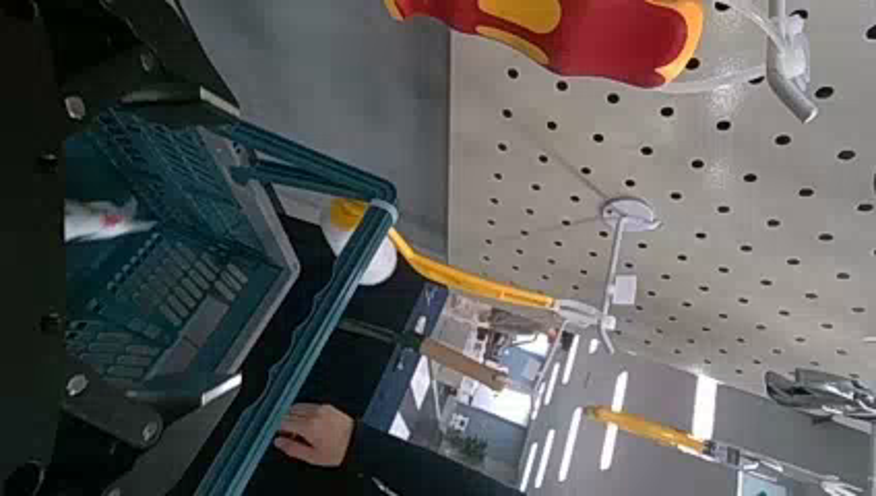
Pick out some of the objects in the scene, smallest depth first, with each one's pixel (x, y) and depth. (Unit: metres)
- teal plastic shopping basket: [232, 137], 0.260 m
- yellow handled tool: [346, 213], 0.271 m
- metal pegboard hook: [622, 215], 0.311 m

